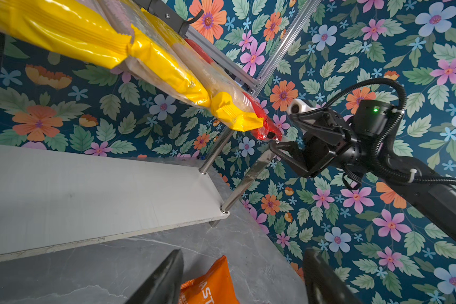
- For alignment with the orange bag at pixel <210, 288>, what lateral step should the arm take?
- left: 72 millimetres
- Distance from the jaw tips to the orange bag at pixel <210, 288> along the approach axis?
- 143 millimetres
- how much up/down does the arm need to go, in the tool frame, to face the orange bag at pixel <210, 288> straight on
- down: 292 millimetres
